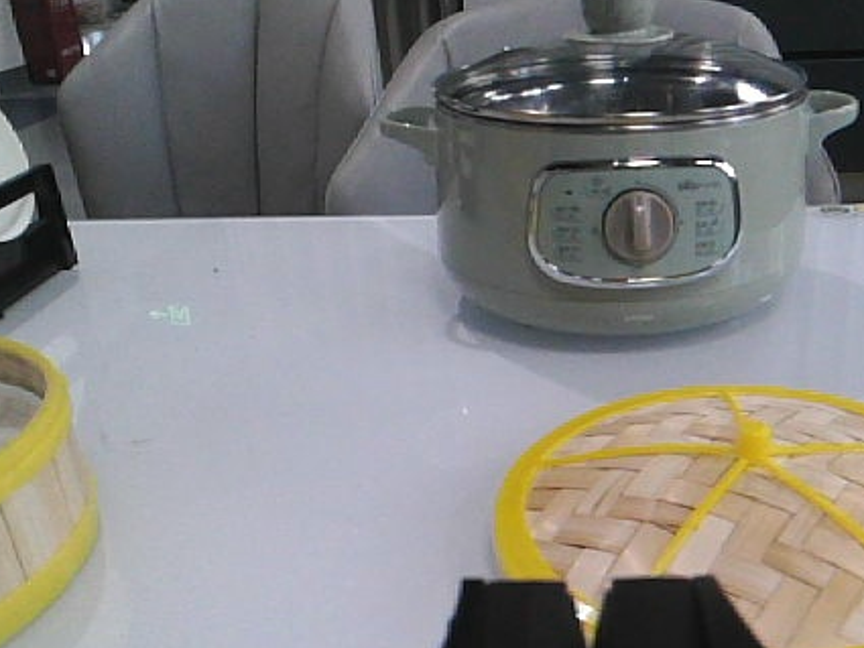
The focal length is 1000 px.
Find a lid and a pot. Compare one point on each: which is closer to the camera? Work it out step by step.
Lid: pixel (858, 539), depth ≈ 38.1 cm
Pot: pixel (619, 163), depth ≈ 54.9 cm
Compare the depths: 38.1 < 54.9
Answer: lid
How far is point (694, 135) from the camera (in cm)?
55.4
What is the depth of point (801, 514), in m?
0.39
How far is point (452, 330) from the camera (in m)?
0.65
